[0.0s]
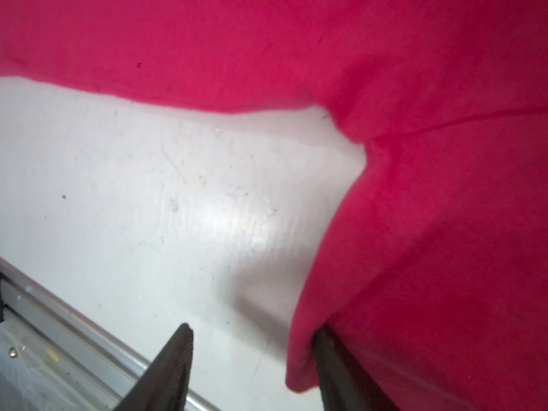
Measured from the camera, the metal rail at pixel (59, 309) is 7 in away.
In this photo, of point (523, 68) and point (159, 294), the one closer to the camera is point (523, 68).
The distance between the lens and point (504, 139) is 3 in.
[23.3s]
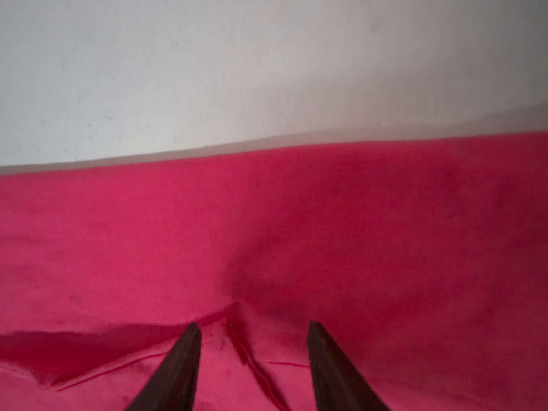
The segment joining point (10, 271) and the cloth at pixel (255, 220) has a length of 7 in.
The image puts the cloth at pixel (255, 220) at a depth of 4 in.
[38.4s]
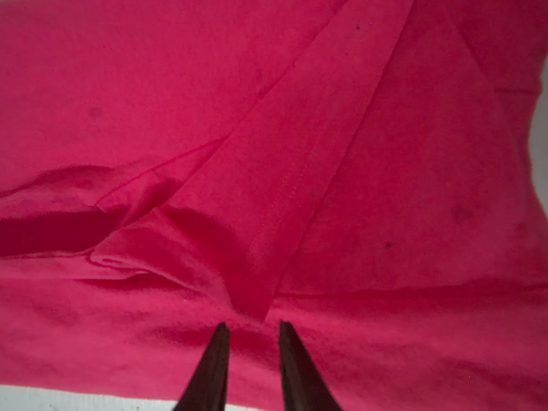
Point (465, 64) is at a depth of 5 in.
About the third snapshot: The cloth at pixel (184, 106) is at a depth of 5 in.
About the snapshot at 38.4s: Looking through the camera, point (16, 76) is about 5 in away.
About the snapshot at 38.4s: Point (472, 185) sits 5 in from the camera.
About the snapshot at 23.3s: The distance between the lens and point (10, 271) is 5 in.
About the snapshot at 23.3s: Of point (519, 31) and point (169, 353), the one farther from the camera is point (519, 31).
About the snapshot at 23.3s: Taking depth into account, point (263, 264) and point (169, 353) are 2 in apart.
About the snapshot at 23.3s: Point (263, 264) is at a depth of 4 in.
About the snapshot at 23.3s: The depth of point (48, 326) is 5 in.
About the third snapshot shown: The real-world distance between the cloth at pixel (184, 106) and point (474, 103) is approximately 6 in.
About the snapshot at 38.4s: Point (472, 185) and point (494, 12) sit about 3 in from each other.
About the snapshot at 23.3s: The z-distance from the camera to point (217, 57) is 4 in.
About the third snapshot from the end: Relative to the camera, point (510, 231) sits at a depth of 3 in.
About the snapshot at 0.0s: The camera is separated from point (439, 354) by 3 in.
